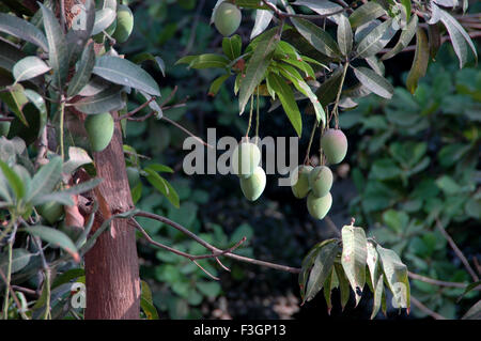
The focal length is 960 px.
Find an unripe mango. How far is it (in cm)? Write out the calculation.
Location: (99, 130)
Endpoints: (98, 151), (101, 113)
Apparent size = √((101 - 98)² + (151 - 113)²) = 38 px
True size ≈ 8.3 cm
Distance from the camera = focal length × true size / apparent size = 960 × 8.3 / 38 = 209.7 cm
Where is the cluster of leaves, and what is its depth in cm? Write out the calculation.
Location: (355, 270)
Endpoints: (303, 261), (408, 281)
Apparent size = √((408 - 303)² + (281 - 261)²) = 107 px
True size ≈ 25.6 cm
Distance from the camera = focal length × true size / apparent size = 960 × 25.6 / 107 = 229.7 cm
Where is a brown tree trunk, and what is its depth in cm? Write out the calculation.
Location: (113, 245)
Endpoints: (113, 318), (115, 114)
Apparent size = √((115 - 113)² + (318 - 114)²) = 204 px
True size ≈ 47.8 cm
Distance from the camera = focal length × true size / apparent size = 960 × 47.8 / 204 = 224.9 cm
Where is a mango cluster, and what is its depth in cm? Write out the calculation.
Location: (320, 175)
Endpoints: (308, 211), (338, 129)
Apparent size = √((338 - 308)² + (211 - 129)²) = 87 px
True size ≈ 21.6 cm
Distance from the camera = focal length × true size / apparent size = 960 × 21.6 / 87 = 238.3 cm
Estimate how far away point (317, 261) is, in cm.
229.1
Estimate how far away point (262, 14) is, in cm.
223.4
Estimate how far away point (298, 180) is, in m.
2.47
